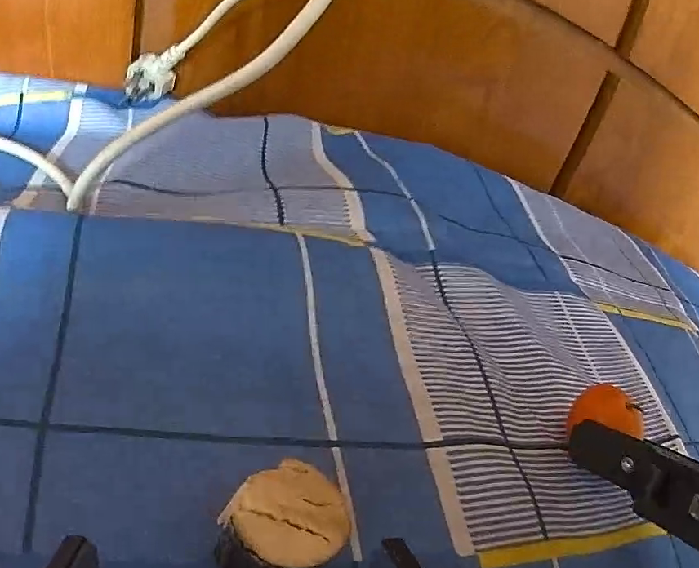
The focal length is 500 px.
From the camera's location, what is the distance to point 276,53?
0.562 ft

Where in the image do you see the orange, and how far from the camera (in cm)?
(607,412), 19.3 cm

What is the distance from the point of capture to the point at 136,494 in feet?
0.402

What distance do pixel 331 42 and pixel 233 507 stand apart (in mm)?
333

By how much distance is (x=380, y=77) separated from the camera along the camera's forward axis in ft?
1.220

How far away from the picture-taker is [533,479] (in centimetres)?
18.2

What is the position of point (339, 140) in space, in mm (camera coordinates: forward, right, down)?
(351, -3, -103)

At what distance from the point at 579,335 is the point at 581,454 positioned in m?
0.113

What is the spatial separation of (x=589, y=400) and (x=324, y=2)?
7.60 inches

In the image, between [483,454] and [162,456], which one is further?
[483,454]

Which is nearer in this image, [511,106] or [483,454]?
[483,454]

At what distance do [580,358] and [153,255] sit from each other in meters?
0.229

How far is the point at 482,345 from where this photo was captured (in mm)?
237

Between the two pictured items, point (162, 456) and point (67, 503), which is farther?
point (162, 456)

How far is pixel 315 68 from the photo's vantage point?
1.162ft

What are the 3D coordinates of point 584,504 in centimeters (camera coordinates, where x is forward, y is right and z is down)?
(18.2, 10.5, 8.4)

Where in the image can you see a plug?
(149, 76)

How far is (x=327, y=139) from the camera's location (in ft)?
1.134

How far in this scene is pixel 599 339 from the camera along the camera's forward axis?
0.930ft
